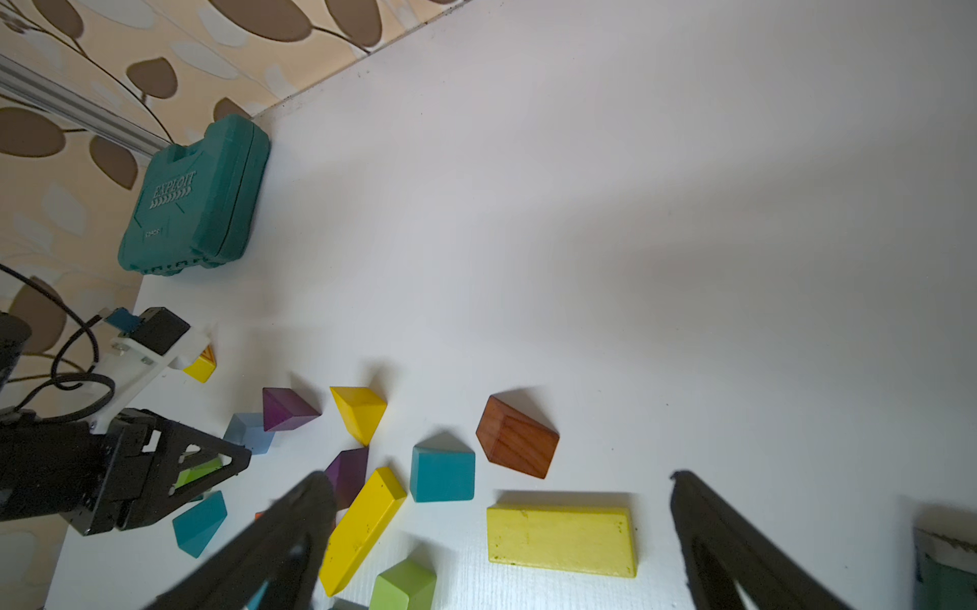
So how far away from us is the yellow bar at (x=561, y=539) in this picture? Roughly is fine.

20 cm

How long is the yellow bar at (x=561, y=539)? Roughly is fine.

9 cm

